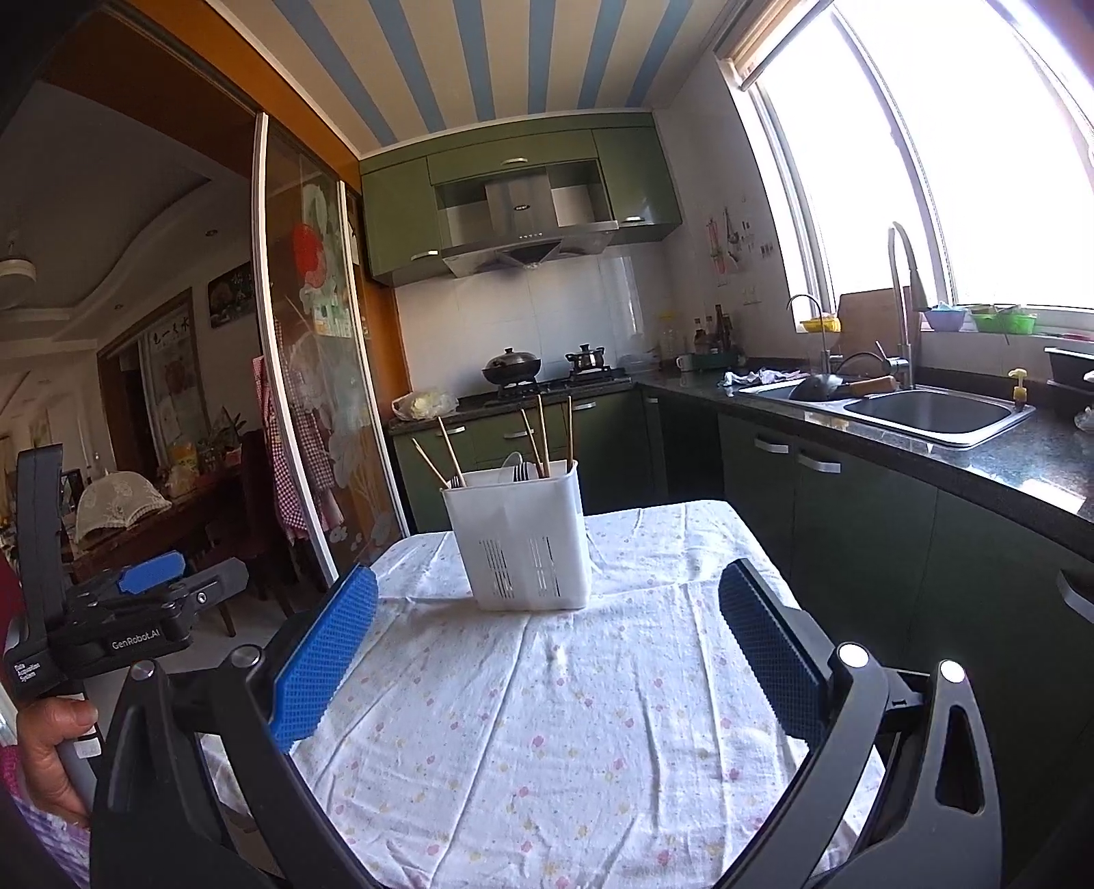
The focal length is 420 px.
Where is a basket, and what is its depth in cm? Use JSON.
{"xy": [522, 541], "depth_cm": 43.2}
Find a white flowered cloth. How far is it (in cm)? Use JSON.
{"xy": [613, 742], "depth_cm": 25.6}
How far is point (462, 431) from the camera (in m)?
2.049
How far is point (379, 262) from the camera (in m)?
2.011
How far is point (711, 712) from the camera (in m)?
0.260
